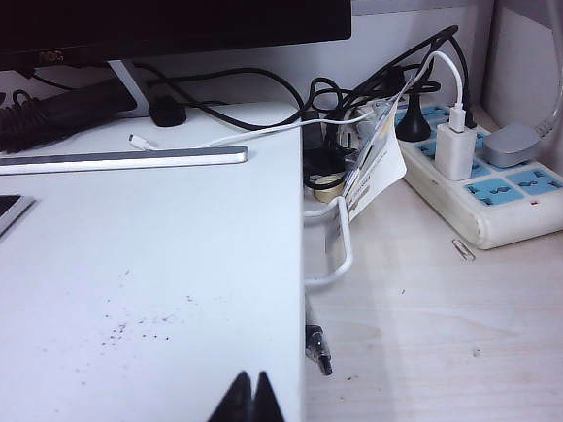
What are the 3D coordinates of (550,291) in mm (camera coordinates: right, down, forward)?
(183, 55, 296)

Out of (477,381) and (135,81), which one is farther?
(135,81)

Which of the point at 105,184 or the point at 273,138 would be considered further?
the point at 273,138

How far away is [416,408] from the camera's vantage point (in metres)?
0.24

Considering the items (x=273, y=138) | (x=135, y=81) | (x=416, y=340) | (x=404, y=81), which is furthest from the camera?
(x=404, y=81)

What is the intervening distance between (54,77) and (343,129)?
34.9 centimetres

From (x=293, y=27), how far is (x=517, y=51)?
0.25m

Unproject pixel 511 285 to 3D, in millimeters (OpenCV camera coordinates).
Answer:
(160, 52, 305)

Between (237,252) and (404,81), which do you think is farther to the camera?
(404,81)

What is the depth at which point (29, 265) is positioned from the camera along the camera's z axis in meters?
0.29

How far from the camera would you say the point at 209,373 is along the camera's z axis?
0.20m

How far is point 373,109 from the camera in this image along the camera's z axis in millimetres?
479

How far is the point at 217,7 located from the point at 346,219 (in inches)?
8.07

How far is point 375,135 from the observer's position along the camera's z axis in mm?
356

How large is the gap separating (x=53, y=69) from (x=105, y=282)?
0.37 meters

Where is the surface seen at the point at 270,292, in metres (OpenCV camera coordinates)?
(-0.006, 0.045, 0.245)

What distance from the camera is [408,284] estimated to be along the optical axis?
31.7 centimetres

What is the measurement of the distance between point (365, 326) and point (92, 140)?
339 millimetres

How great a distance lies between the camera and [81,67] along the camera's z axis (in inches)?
20.33

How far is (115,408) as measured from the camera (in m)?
0.20

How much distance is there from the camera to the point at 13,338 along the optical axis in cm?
23.9

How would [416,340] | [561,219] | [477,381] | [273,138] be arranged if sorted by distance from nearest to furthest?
[477,381], [416,340], [561,219], [273,138]

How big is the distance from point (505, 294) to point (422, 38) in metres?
0.35
